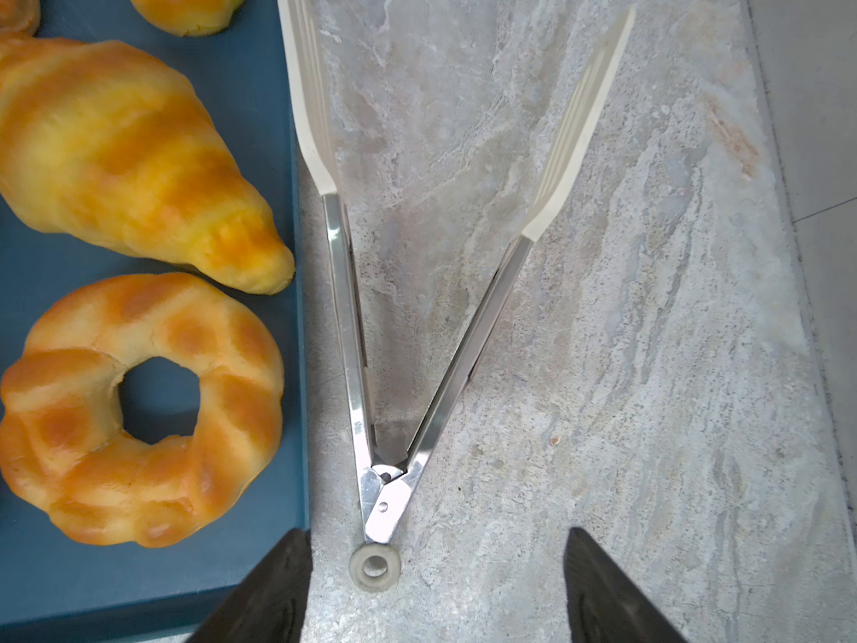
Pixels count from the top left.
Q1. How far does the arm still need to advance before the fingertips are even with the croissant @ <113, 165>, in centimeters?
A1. 9.0cm along the approach axis.

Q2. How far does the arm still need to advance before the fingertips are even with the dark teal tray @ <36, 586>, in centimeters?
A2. 3.9cm along the approach axis.

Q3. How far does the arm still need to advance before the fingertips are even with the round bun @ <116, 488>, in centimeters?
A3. 4.5cm along the approach axis.

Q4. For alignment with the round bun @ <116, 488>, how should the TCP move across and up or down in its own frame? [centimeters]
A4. You'd move 12.2cm left and 2.7cm down.

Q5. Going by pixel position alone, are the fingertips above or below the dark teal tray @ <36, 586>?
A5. The fingertips appear above the dark teal tray @ <36, 586> in the shot.

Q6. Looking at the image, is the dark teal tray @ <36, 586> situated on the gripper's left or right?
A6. Hmm, left.

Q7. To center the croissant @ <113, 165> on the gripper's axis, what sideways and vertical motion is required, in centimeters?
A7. It's 11.5cm left and 8.1cm up.

